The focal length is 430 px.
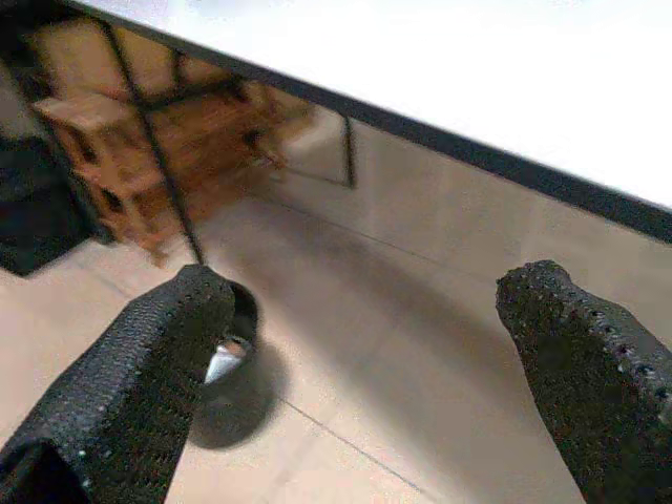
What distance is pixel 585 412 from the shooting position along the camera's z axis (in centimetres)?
7.2

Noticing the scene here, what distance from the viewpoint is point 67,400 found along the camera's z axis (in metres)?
0.057

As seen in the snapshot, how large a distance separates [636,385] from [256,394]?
779mm

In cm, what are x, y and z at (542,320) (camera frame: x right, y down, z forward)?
(4.2, 1.5, 8.5)

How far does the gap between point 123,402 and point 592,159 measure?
0.219 metres

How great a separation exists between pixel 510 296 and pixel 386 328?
88.3cm

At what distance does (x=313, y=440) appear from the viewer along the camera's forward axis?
2.633ft

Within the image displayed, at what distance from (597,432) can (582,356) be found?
0.040 ft

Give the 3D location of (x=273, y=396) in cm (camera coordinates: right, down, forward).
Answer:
(-12.7, 31.3, 87.5)

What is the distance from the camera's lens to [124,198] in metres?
1.031

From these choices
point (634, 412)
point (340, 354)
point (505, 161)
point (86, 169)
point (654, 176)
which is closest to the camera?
point (634, 412)

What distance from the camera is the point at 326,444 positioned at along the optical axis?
31.34 inches

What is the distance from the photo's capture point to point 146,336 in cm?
6.5

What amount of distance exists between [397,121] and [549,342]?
221 mm

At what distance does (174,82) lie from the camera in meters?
0.915

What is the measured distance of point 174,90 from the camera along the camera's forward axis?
0.927 m

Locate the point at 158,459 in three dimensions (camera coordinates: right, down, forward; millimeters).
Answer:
(-28, 34, 66)

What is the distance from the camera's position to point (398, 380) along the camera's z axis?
0.870 m

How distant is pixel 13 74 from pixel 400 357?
3.678ft

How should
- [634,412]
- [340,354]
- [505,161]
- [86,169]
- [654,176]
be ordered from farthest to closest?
1. [86,169]
2. [340,354]
3. [505,161]
4. [654,176]
5. [634,412]

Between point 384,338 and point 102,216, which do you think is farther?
point 102,216

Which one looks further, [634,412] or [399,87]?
[399,87]

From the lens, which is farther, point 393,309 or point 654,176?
point 393,309
